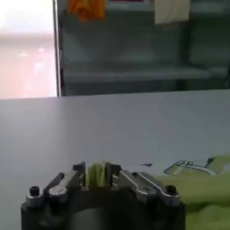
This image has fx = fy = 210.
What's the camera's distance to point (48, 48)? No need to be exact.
5 ft or so.
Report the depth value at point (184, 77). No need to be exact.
Its depth is about 4 ft.
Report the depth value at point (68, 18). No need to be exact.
It's about 4 ft away.
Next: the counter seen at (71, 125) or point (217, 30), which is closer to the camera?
The nearer one is the counter seen at (71, 125).
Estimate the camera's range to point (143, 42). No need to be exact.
I'd say 5 ft.
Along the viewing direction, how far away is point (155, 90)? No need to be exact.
5 ft from the camera.
